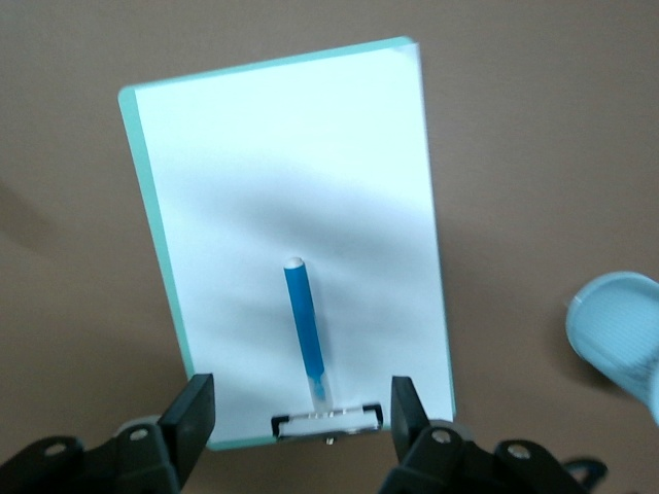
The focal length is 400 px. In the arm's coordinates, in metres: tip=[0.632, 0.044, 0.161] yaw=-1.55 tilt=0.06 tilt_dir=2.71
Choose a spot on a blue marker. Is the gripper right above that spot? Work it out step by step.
Blue marker: at (293, 268)
Where the gripper would land: (321, 289)
Error right in the picture ≈ -0.021 m
Error up in the picture ≈ 0.019 m
Picture right, in the arm's axes = (cos(yaw), sin(yaw)) = (cos(-1.55), sin(-1.55)) = (0.021, -1.000)
Picture up, in the arm's axes = (-sin(yaw), cos(yaw)) = (1.000, 0.021)
Move = error right · picture right + error up · picture up = -0.021 · (0.021, -1.000) + 0.019 · (1.000, 0.021) = (0.019, 0.021) m
New position = tip + move = (0.632, 0.044) + (0.019, 0.021) = (0.651, 0.065) m
Distance to move = √(0.019² + 0.021²) = 0.028 m
Lined up (within 0.02 m)? 0.028 ≥ 0.02, so no
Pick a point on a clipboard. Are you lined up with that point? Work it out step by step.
Clipboard: at (271, 162)
Where the gripper would land: (321, 289)
Error right in the picture ≈ -0.037 m
Error up in the picture ≈ 0.101 m
Picture right, in the arm's axes = (cos(yaw), sin(yaw)) = (cos(-1.55), sin(-1.55)) = (0.021, -1.000)
Picture up, in the arm's axes = (-sin(yaw), cos(yaw)) = (1.000, 0.021)
Move = error right · picture right + error up · picture up = -0.037 · (0.021, -1.000) + 0.101 · (1.000, 0.021) = (0.100, 0.039) m
New position = tip + move = (0.632, 0.044) + (0.100, 0.039) = (0.732, 0.083) m
Distance to move = √(0.100² + 0.039²) = 0.107 m
Lined up (within 0.02 m)? 0.107 ≥ 0.02, so no
